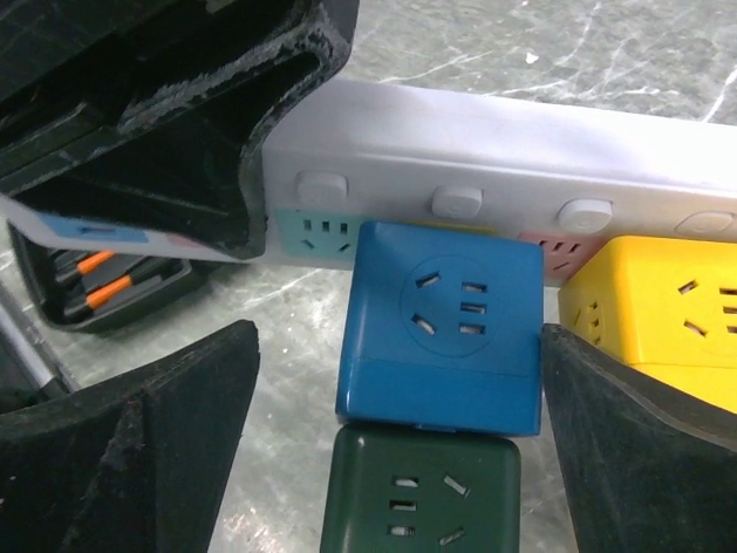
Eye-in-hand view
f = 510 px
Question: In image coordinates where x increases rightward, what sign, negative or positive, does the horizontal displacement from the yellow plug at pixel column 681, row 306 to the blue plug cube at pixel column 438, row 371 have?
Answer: negative

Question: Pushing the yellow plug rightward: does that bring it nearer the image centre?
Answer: no

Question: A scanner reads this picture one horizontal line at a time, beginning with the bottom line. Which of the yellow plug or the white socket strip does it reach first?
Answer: the yellow plug

